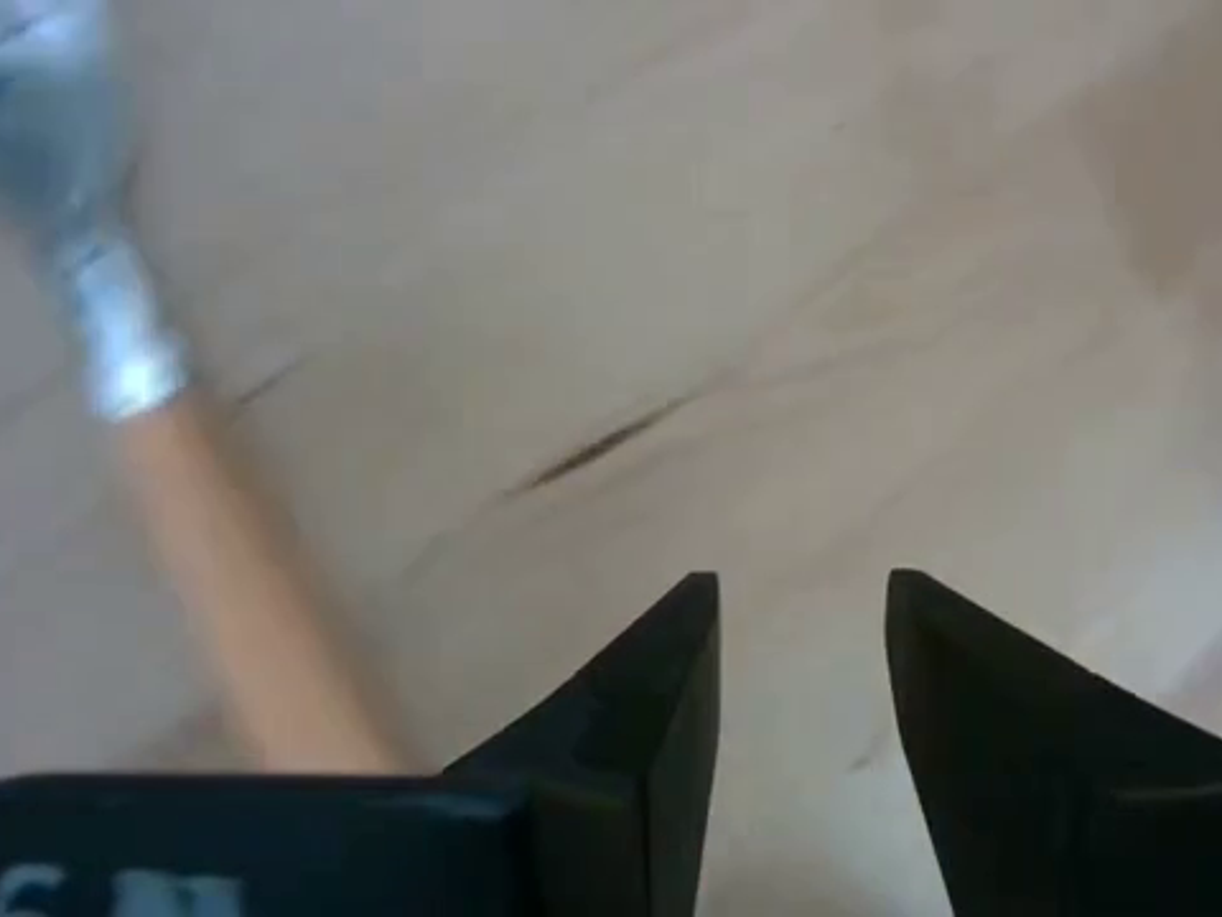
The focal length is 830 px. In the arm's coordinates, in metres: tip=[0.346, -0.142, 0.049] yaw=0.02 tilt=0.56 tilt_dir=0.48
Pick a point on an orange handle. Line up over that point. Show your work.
Orange handle: at (227, 587)
Where the gripper would land: (610, 530)
Offset right in the picture ~ -0.067 m
Offset up in the picture ~ -0.004 m
Picture right, in the arm's axes = (cos(yaw), sin(yaw)) = (cos(0.02), sin(0.02)) = (1.000, 0.020)
Picture up, in the arm's axes = (-sin(yaw), cos(yaw)) = (-0.020, 1.000)
Move = offset right * picture right + offset up * picture up = -0.067 * (1.000, 0.020) + (-0.004) * (-0.020, 1.000) = (-0.067, -0.005) m
New position = tip + move = (0.346, -0.142) + (-0.067, -0.005) = (0.279, -0.147) m
Length of the move = sqrt((-0.067)**2 + (-0.005)**2) = 0.067 m
Lined up to begin with (within 0.02 m)? 0.067 >= 0.02, so no
